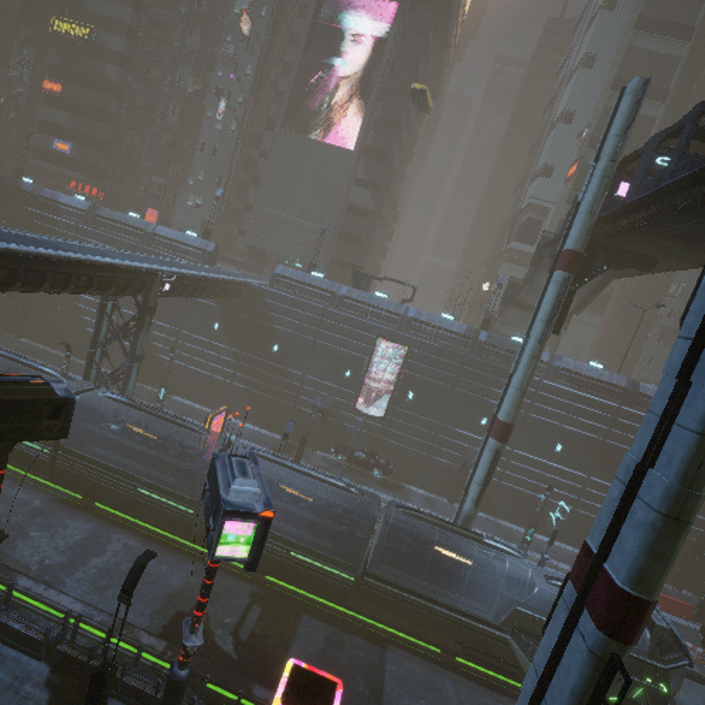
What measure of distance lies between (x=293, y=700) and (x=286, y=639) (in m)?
9.68

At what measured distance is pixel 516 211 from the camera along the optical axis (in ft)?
199

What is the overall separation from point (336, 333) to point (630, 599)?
98.2 feet

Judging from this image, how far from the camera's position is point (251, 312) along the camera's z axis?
38.6 meters

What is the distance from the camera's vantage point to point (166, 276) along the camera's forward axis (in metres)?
26.6

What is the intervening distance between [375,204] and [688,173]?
37.5 metres

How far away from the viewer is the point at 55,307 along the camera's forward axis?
41.1 m

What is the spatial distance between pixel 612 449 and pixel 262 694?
3070 cm

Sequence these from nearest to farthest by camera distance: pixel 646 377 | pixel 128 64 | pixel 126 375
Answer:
pixel 126 375 < pixel 128 64 < pixel 646 377

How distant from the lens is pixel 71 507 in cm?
2322

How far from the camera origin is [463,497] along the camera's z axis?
2522 cm

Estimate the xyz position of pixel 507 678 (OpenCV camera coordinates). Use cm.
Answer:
(726, 1543, 2166)

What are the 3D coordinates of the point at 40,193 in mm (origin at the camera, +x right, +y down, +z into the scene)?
(-29039, -14753, 40913)

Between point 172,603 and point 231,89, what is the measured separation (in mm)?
50216

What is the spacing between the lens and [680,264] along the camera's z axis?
22.5 meters

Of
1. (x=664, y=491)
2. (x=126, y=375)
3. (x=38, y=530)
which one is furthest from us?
(x=126, y=375)

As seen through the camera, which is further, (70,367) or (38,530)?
(70,367)

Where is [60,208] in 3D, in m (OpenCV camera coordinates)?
(-27.10, -13.26, 40.83)

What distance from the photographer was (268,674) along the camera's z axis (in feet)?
58.4

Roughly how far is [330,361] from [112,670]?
2769 cm

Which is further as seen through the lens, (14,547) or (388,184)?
(388,184)

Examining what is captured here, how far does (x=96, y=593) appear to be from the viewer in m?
18.6

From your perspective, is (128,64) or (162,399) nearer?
(162,399)
